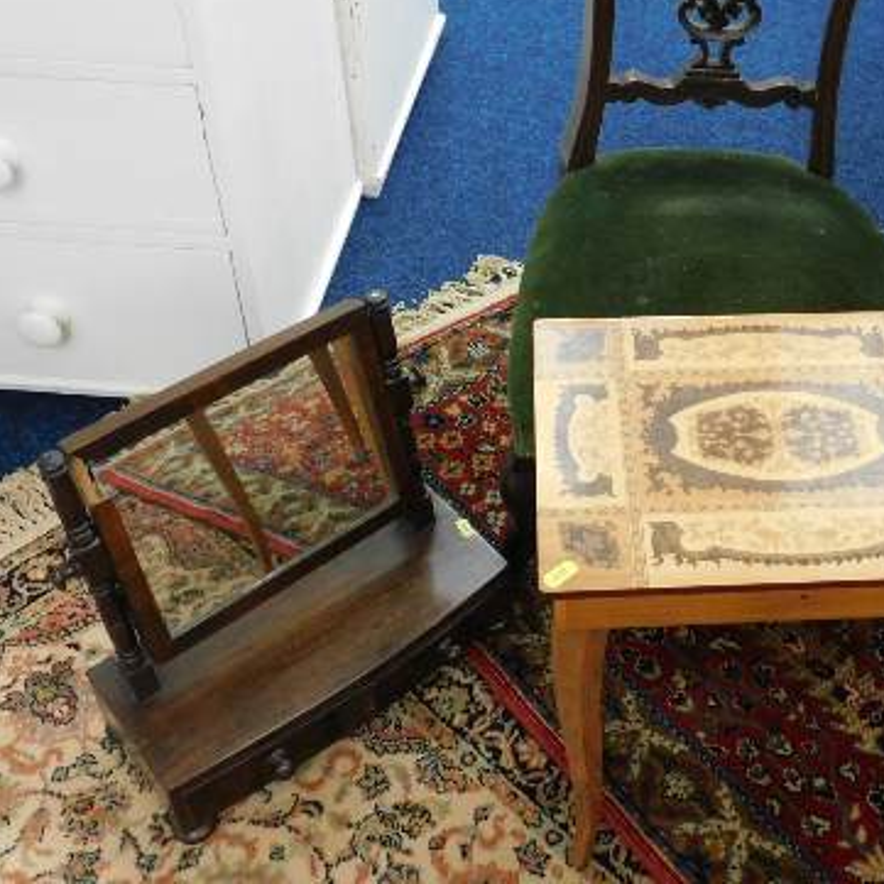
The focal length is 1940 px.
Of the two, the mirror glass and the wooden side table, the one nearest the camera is the wooden side table.
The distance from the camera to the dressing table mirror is 2.05 metres.
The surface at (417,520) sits 2.15 metres from the camera.
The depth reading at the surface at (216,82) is 2.05 metres.
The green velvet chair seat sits 2.04 metres from the camera.
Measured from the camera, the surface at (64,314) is 2.28 metres away.
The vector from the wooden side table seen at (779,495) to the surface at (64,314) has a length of 0.97 metres.
